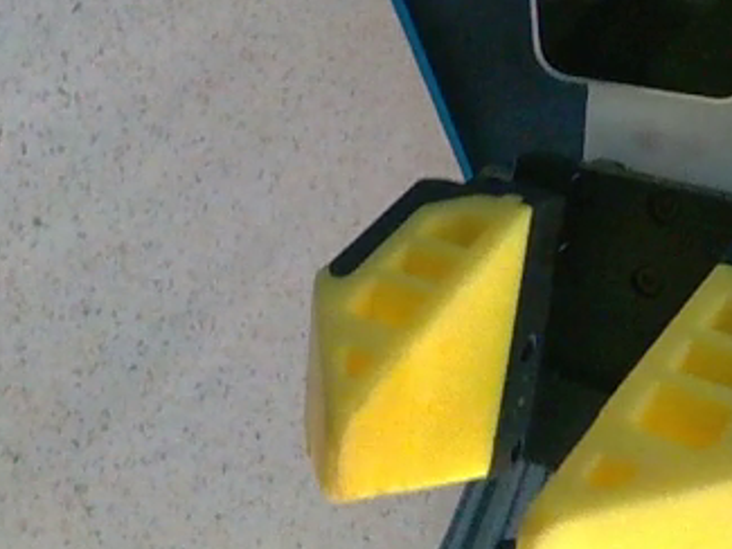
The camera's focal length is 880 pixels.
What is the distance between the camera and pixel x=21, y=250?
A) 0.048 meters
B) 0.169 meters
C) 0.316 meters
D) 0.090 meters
C)
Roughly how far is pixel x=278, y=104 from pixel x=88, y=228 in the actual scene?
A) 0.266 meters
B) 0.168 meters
B)
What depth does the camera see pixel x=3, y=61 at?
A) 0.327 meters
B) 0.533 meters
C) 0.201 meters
A)
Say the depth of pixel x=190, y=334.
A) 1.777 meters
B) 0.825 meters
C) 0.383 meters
C)
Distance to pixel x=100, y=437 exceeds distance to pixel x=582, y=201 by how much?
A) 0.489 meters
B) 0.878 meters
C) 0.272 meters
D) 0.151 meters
D)
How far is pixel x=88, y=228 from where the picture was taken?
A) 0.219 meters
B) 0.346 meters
B)
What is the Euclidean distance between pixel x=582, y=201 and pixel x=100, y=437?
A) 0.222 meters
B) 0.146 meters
A)
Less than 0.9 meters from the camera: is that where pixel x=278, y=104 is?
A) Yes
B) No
A)
